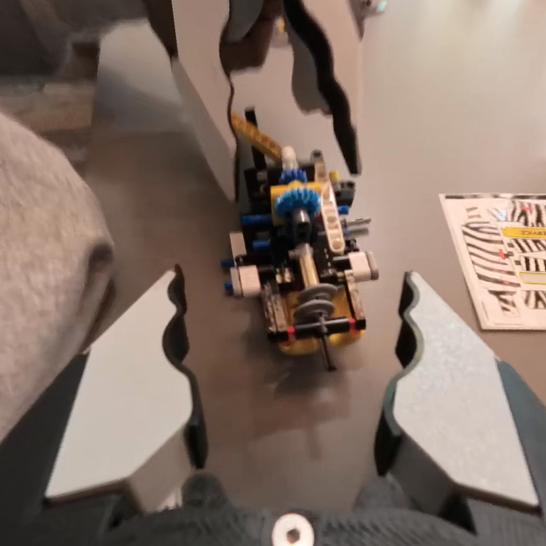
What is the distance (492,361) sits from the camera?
8.1 centimetres

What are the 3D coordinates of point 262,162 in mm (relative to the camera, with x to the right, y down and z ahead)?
(-5, -60, 196)

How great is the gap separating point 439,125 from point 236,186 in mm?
201

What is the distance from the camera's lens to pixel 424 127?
0.281 meters

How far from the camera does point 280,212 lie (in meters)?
0.162

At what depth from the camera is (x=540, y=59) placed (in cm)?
33.6

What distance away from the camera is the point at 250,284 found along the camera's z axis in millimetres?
156

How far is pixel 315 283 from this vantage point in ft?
0.498

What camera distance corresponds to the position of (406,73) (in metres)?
0.327

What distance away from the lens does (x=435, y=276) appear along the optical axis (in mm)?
201

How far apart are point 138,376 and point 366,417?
11.7cm

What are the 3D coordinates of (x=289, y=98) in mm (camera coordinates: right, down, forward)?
(15, -147, 308)

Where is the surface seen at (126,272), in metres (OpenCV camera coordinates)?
(-0.086, 0.001, 0.211)

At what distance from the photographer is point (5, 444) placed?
0.222 ft
